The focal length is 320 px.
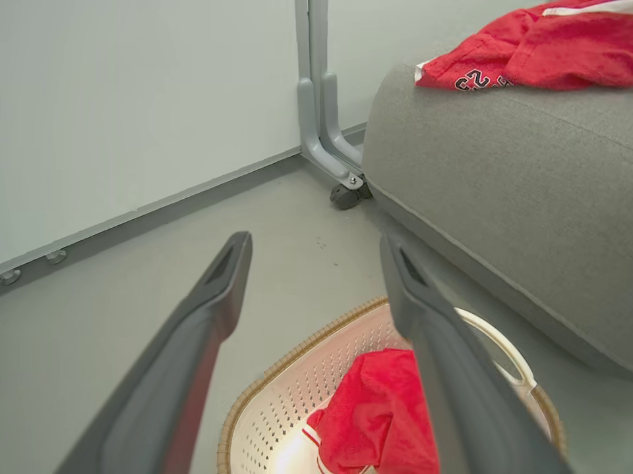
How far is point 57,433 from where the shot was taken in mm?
422

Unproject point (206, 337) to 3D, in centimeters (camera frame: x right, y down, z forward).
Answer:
(-2.5, 2.2, 7.2)

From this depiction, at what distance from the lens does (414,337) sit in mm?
83

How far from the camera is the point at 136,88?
1.663ft

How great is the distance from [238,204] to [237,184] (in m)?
0.079

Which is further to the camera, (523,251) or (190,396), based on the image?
(523,251)

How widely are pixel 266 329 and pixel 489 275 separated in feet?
1.170

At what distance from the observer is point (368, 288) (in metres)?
0.586

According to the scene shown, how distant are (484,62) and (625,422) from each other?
51.9cm

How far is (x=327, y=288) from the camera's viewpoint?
58.7cm

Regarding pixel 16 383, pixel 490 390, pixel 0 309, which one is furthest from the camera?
pixel 0 309

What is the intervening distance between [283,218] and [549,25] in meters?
0.536

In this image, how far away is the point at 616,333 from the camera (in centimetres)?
36.2

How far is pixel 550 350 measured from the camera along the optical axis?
502 mm

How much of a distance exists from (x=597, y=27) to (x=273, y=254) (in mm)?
567

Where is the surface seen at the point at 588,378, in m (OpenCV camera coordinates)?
(0.399, 0.208, 0.472)

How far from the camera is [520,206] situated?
0.392m

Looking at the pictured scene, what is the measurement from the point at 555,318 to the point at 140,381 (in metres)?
0.504

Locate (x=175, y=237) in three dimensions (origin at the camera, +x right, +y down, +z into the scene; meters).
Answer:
(-0.301, 0.002, 0.678)

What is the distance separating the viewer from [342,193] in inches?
27.65

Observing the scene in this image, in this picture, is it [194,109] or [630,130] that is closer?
[630,130]

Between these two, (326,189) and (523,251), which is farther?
(326,189)

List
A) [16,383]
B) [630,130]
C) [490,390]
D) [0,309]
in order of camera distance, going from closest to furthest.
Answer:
[490,390], [630,130], [16,383], [0,309]
